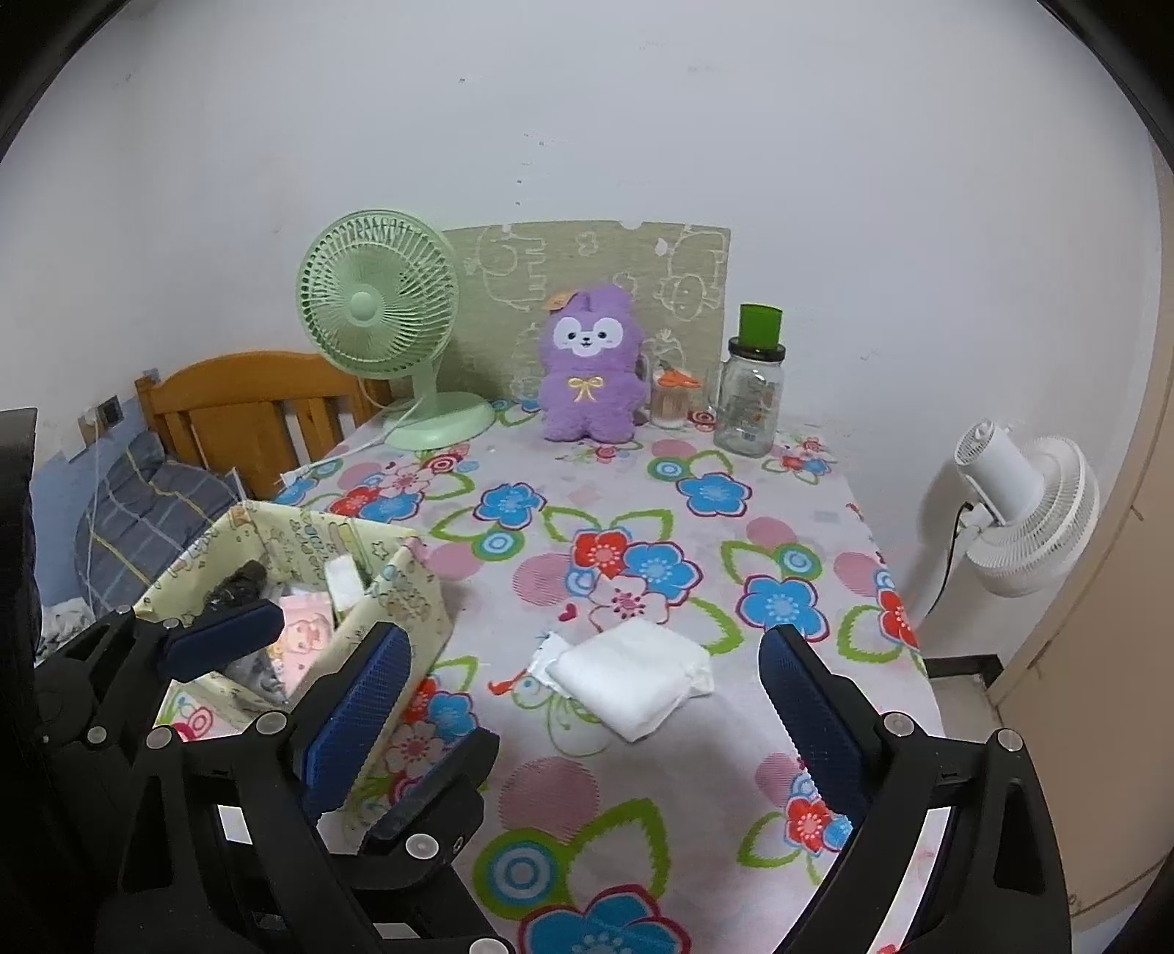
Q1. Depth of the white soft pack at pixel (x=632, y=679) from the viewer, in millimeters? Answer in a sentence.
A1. In camera coordinates, the white soft pack at pixel (x=632, y=679) has a depth of 235 millimeters.

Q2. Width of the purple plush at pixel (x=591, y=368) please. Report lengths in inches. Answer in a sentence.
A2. Side to side, the width of the purple plush at pixel (x=591, y=368) is about 5.0 inches.

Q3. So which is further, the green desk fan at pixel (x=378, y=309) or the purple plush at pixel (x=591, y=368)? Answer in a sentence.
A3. Ranking the green desk fan at pixel (x=378, y=309) and the purple plush at pixel (x=591, y=368) by depth, the farther comes out as the purple plush.

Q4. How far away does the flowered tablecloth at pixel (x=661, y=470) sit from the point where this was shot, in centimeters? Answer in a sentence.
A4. The flowered tablecloth at pixel (x=661, y=470) has a depth from the camera of 52.4 centimeters.

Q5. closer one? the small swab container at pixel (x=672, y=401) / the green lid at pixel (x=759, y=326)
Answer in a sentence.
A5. The small swab container at pixel (x=672, y=401) and the green lid at pixel (x=759, y=326) differ in depth, and the closer of them is the green lid.

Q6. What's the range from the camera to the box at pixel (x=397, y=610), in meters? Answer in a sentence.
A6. The camera is separated from the box at pixel (x=397, y=610) by 0.251 meters.

